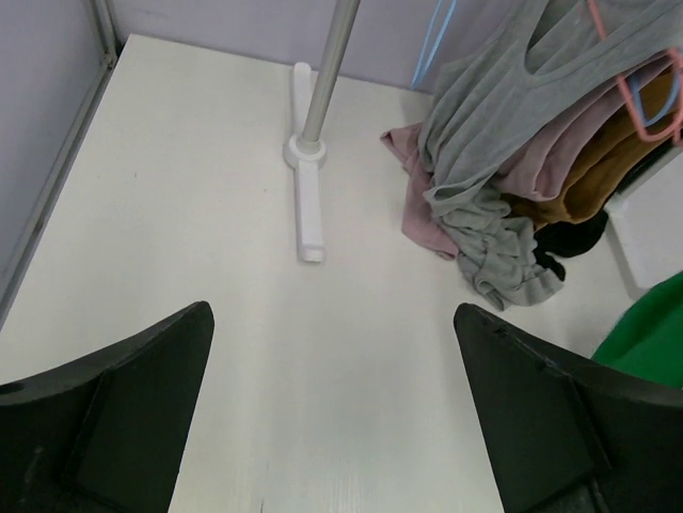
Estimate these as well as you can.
The distance from the fingertips to the rack pole at column 329, row 64 is 41.2 centimetres.
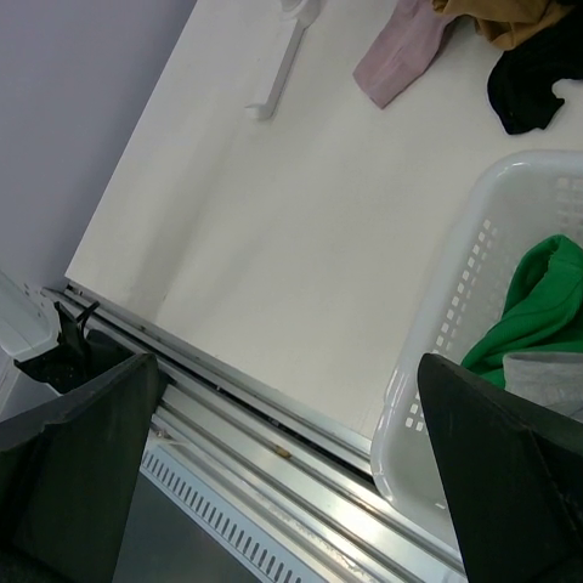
The distance from the fingertips to the green garment at column 543, row 304 is 26.6 centimetres.
